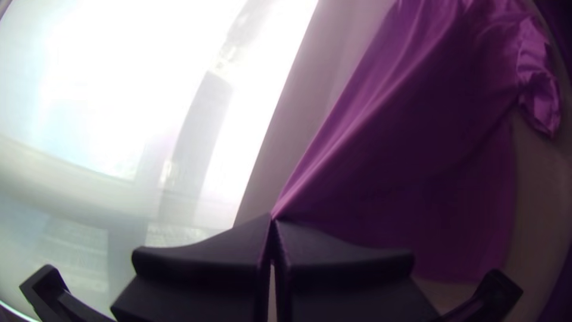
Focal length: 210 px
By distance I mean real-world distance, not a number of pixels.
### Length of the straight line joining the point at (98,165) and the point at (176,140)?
19.3 cm

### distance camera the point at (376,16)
26.9 cm

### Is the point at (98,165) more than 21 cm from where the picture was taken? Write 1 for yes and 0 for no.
1

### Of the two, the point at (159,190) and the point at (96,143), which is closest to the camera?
the point at (96,143)

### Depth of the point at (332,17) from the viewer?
35.5 cm

